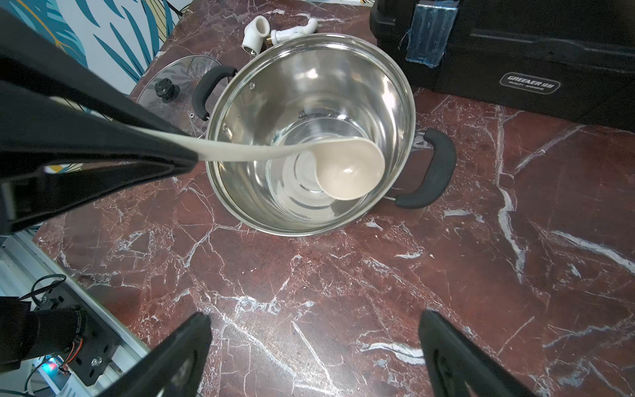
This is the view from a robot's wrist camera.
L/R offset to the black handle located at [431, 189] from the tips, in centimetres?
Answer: 11.0 cm right
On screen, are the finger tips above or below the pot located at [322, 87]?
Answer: below
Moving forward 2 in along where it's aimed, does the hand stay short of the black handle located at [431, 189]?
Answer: yes
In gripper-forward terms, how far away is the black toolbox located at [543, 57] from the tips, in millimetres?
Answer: 223 mm
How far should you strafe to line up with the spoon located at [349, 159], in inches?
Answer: 1.7 in right
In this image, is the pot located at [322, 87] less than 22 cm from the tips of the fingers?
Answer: no
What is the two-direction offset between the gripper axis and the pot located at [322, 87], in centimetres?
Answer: 1.4 cm right and 7.2 cm up
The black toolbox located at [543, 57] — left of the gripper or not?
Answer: no
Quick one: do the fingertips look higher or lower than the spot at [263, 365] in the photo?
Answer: higher
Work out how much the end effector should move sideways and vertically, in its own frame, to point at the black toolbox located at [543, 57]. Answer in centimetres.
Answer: 25.4 cm right and 10.5 cm up
